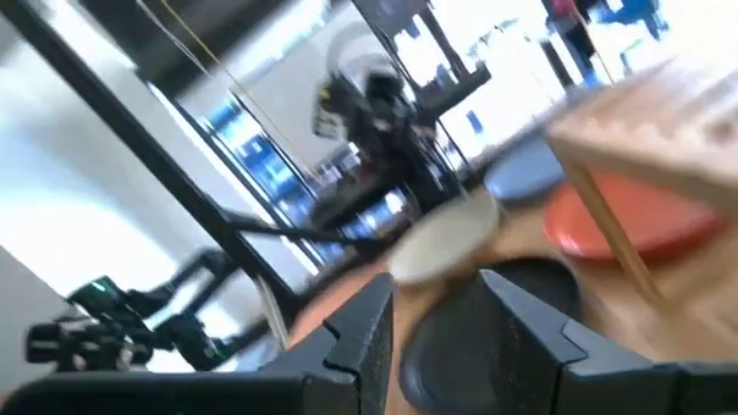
Lateral offset direction of the round orange-red plate at (687,226) relative to the TCP: left or right? Tell me briefly.
Answer: To grasp the round orange-red plate at (687,226), the jaws have to slide right.
After going 30 centimeters forward, am I still short of the round orange-red plate at (687,226)?
Answer: No.
